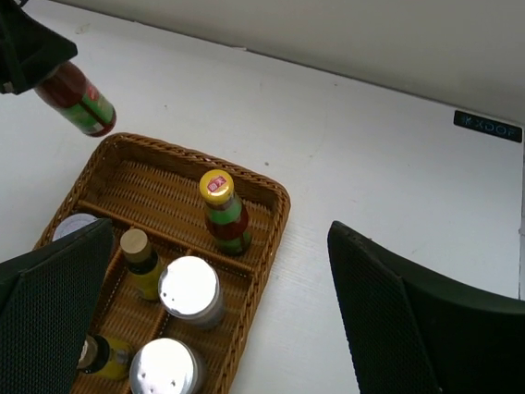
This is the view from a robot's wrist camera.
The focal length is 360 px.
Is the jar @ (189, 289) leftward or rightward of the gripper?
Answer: Looks like left.
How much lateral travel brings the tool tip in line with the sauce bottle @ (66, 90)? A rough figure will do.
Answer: Maybe 0.18 m left.
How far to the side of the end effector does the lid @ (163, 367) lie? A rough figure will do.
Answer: It's 0.06 m left.
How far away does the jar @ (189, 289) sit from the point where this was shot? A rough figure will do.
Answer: 0.35 m.
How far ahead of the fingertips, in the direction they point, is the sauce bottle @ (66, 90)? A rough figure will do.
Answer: 0.24 m or so.
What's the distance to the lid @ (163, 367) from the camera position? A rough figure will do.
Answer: It's roughly 0.32 m from the lens.
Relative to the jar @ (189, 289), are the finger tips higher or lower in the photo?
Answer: The finger tips are higher in the photo.
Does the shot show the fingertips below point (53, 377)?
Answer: No.
